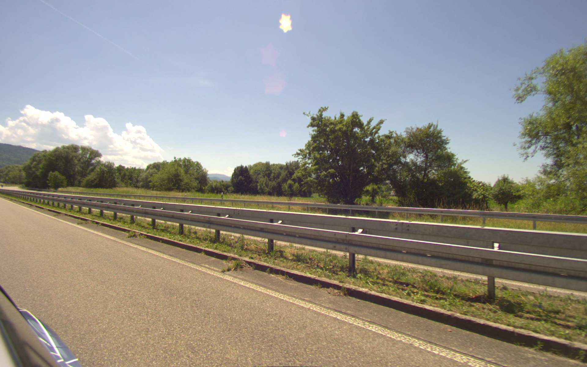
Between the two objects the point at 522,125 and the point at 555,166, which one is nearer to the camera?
the point at 555,166

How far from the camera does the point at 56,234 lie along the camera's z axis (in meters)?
9.48

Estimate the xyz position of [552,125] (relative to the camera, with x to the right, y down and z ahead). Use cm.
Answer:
(1475, -310, 1707)

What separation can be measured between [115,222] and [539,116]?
73.2 feet

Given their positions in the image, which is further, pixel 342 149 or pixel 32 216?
pixel 342 149

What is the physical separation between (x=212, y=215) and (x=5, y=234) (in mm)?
6952

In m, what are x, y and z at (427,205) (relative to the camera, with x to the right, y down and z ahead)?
(9.52, 1.55, 20.98)

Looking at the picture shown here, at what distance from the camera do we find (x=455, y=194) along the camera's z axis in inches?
788

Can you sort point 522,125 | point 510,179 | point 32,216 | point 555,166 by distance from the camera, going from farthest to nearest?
point 510,179 > point 522,125 > point 555,166 > point 32,216

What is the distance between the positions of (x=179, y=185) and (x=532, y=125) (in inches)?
1936

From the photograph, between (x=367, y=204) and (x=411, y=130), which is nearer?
(x=411, y=130)

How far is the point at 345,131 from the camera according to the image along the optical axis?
876 inches

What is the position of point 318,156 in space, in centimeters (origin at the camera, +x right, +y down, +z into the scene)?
(264, -229, 2747)

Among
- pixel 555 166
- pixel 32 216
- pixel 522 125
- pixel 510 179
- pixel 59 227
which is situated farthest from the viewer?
pixel 510 179

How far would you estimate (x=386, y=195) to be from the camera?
22979 millimetres

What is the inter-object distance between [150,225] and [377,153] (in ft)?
59.0

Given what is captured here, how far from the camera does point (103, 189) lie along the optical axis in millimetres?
68809

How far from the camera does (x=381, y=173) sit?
22453 mm

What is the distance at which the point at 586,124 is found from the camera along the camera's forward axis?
696 inches

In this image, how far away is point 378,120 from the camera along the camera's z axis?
24480 mm

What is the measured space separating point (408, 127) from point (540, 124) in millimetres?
7288

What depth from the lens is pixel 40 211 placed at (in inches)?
726

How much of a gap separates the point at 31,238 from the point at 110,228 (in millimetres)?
2239
